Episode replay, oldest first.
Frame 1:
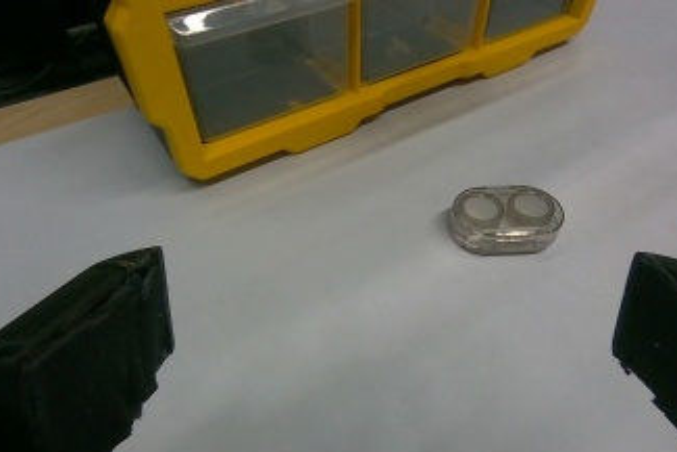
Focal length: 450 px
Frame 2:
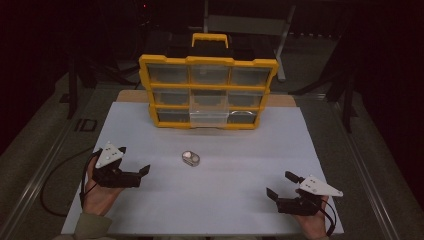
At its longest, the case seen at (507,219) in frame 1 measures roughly 0.065 m.
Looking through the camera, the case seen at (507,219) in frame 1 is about 0.260 m away.
